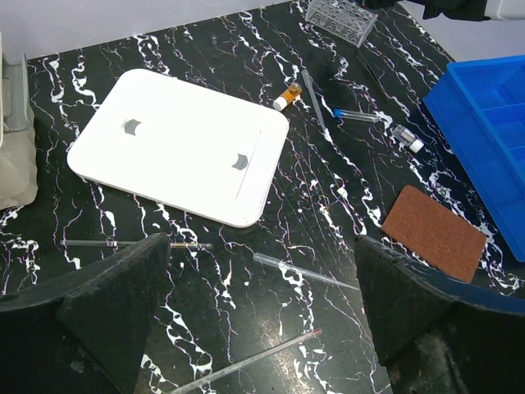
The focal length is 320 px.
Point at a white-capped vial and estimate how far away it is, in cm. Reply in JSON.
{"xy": [404, 137], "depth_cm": 55.8}
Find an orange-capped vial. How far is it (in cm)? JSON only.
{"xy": [287, 96], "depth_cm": 56.8}
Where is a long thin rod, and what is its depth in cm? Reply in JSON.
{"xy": [246, 361], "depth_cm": 39.0}
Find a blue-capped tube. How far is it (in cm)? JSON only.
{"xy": [357, 116], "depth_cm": 58.2}
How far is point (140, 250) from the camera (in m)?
0.117
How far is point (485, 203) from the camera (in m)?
0.532
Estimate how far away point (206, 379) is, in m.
0.376
